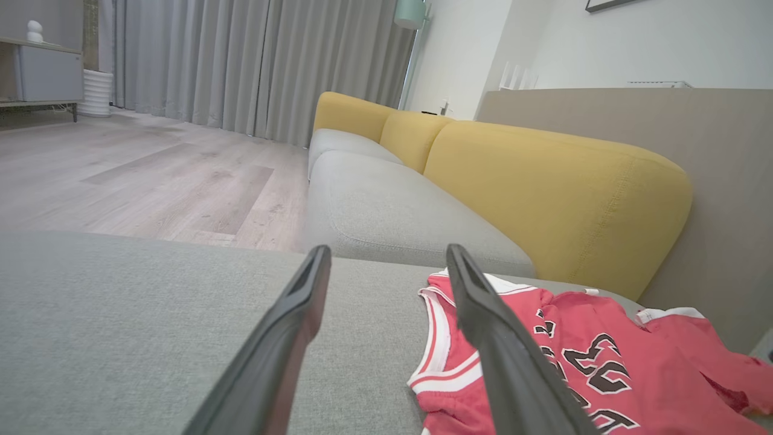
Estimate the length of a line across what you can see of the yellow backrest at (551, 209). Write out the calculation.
Actual size ≈ 41.2 cm
Edge pixels: (537, 272), (569, 135)
Apparent size = √((569 − 537)² + (272 − 135)²) = 141 px
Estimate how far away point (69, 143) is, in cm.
159.9
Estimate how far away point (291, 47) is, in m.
3.060
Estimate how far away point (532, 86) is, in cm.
177.5
